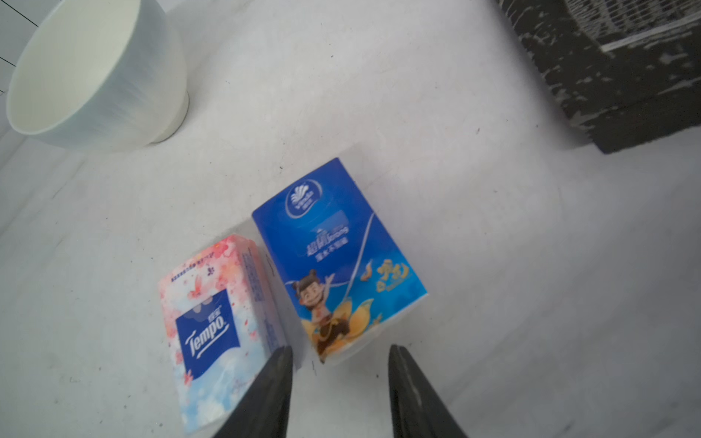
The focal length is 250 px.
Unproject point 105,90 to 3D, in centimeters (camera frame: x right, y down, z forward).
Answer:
(-13.8, -6.7, 13.4)

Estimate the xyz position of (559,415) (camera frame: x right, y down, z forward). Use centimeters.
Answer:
(8.2, 7.2, 10.1)

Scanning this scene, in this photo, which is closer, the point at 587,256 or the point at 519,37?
the point at 587,256

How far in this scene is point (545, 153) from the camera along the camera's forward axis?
0.127 m

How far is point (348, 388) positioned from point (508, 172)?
12.7 cm

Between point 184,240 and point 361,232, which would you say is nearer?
point 361,232

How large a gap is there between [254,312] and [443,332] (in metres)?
0.089

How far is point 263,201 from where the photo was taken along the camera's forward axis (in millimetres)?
160

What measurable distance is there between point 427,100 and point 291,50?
11.2 centimetres

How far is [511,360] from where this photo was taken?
4.29 inches

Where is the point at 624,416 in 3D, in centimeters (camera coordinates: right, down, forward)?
(10.2, 6.8, 9.6)

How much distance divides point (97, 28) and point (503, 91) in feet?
0.975

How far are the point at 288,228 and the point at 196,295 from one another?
5.7cm

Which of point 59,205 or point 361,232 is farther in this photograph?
point 59,205

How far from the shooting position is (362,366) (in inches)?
4.82

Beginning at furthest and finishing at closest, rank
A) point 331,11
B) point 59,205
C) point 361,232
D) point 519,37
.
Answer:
point 59,205 > point 331,11 > point 519,37 > point 361,232

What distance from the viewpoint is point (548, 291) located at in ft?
0.367

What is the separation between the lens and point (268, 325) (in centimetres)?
12.2

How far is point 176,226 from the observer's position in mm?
174

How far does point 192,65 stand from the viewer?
21.6cm

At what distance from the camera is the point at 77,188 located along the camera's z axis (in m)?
0.216

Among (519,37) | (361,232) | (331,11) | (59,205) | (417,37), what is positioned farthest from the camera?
(59,205)

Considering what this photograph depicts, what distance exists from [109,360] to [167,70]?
18.2 centimetres
